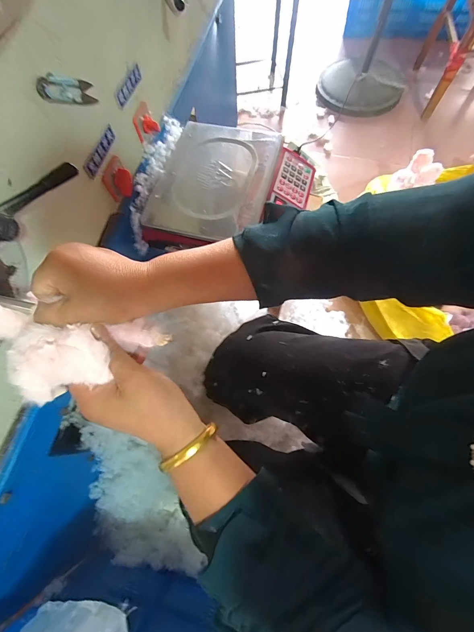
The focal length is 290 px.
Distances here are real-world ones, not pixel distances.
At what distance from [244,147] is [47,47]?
0.363m

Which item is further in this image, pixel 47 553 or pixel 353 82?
pixel 353 82

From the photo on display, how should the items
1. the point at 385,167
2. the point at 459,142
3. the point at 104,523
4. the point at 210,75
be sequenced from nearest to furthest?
the point at 104,523 < the point at 210,75 < the point at 385,167 < the point at 459,142

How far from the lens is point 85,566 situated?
2.102 ft

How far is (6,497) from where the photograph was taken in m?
0.407

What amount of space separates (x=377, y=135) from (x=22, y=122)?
1.506 m

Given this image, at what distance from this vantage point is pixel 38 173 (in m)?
0.390

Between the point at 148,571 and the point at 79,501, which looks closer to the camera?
the point at 79,501

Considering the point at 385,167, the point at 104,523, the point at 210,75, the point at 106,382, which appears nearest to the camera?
the point at 106,382

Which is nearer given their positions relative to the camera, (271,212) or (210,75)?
(271,212)

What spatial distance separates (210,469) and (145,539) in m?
0.664

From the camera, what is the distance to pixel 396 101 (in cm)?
139.7

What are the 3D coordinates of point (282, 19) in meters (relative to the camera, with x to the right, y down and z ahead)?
(0.187, -1.219, 1.198)

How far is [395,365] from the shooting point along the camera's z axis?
412mm

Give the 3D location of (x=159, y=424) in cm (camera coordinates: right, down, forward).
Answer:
(-6.7, 9.3, 25.0)

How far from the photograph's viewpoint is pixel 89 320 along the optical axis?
0.240 m

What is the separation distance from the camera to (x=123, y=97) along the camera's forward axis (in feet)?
1.684

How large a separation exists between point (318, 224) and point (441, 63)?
2202 mm

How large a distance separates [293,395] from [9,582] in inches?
21.29

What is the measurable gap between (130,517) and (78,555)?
12.9cm

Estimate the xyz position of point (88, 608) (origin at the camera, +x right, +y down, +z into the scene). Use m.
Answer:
(-0.215, 0.424, 0.421)

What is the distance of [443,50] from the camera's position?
1.572 meters

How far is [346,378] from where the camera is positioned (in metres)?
0.418
